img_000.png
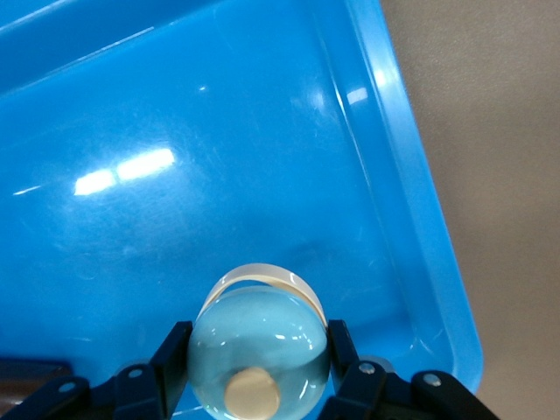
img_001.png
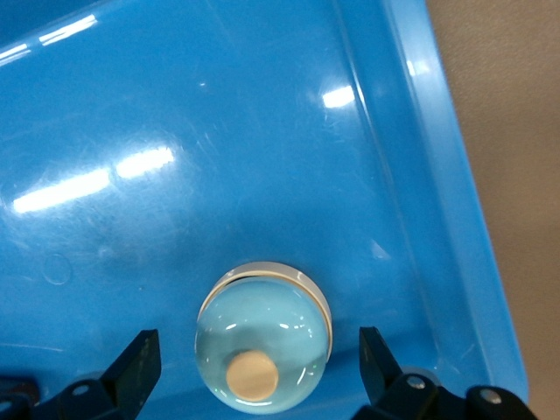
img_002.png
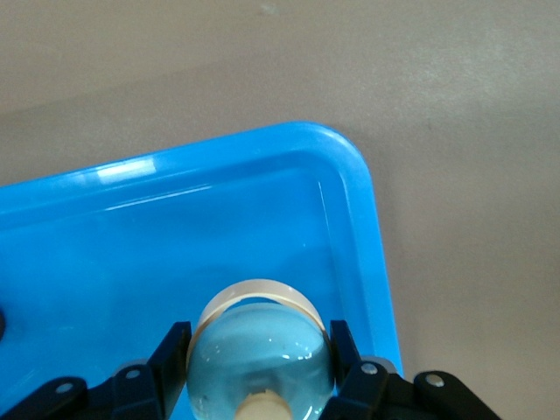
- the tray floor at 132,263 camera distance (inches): 8
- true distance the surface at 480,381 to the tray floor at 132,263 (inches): 9
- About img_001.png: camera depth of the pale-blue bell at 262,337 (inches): 5
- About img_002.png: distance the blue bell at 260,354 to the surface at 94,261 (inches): 6
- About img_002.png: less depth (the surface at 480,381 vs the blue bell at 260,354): blue bell at 260,354
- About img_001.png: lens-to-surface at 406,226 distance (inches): 6
